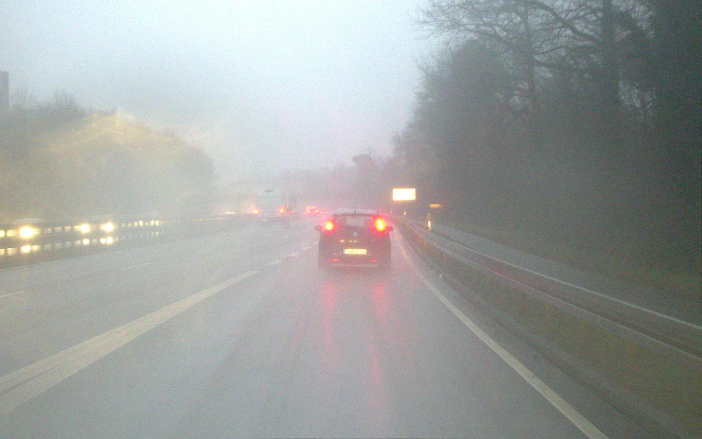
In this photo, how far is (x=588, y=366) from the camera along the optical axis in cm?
1174

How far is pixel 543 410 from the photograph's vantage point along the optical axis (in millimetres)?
9760

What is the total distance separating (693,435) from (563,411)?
1.54 metres

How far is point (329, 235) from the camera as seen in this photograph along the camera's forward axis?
89.5 ft

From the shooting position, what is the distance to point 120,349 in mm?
13288

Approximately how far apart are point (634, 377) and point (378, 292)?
17.0 metres

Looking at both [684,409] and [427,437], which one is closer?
[427,437]

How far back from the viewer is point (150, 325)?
15.5m

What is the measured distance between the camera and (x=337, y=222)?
27.3m

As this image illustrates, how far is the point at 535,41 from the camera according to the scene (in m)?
46.0

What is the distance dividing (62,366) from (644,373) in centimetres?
527

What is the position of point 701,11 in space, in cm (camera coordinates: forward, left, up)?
(2151, -606, 346)

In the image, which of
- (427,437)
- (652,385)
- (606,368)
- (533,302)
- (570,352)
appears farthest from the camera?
(533,302)

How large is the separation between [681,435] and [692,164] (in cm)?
2359

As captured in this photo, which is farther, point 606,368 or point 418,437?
point 606,368

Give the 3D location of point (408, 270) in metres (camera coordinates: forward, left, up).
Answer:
(27.28, -1.32, -1.20)

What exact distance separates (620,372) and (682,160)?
21.2 metres

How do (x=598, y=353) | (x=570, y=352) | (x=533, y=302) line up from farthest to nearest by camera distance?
(x=533, y=302)
(x=570, y=352)
(x=598, y=353)

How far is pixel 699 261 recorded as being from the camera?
27579mm

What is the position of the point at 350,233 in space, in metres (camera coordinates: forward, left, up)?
(27.34, -0.03, -0.39)

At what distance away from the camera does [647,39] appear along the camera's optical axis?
149ft

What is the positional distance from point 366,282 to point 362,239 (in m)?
0.96

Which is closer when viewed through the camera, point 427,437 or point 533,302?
point 427,437
